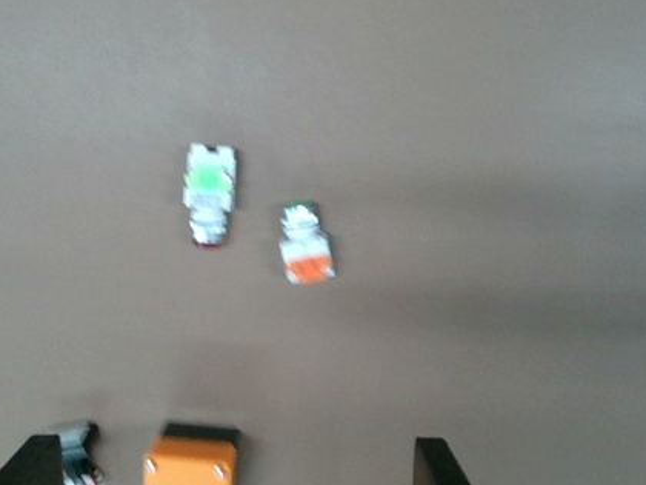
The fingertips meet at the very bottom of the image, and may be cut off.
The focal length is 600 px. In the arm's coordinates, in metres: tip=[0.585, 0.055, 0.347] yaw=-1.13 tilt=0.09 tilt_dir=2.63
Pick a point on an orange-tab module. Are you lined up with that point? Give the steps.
Orange-tab module: at (189, 462)
Spot straight below the gripper: (294, 264)
Gap right in the picture ≈ -0.088 m
Gap up in the picture ≈ -0.162 m
Picture right, in the arm's axes = (cos(yaw), sin(yaw)) = (cos(-1.13), sin(-1.13)) = (0.427, -0.904)
Picture up, in the arm's axes = (-sin(yaw), cos(yaw)) = (0.904, 0.427)
Move = gap right × picture right + gap up × picture up = -0.088 × (0.427, -0.904) + (-0.162) × (0.904, 0.427) = (-0.184, 0.010) m
New position = tip + move = (0.585, 0.055) + (-0.184, 0.010) = (0.401, 0.065) m
Distance to move = √((-0.184)² + 0.010²) = 0.184 m
Lined up (within 0.02 m)? 0.184 ≥ 0.02, so no
